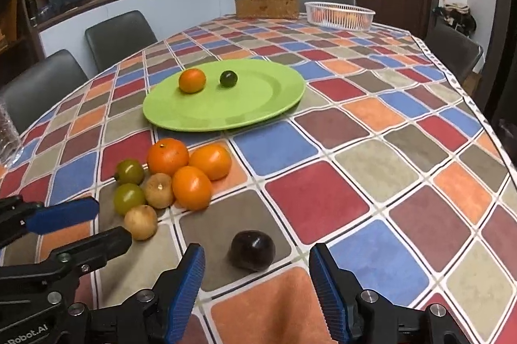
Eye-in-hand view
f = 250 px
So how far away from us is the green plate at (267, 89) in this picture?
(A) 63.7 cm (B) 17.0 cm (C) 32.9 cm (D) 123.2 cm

(C)

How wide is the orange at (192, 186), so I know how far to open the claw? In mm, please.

31 mm.

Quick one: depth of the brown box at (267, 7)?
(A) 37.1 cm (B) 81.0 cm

(B)

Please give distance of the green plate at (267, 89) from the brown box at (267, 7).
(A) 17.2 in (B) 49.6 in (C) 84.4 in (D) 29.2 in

(D)

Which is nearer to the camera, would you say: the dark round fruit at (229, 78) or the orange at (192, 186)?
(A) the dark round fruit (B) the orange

(B)

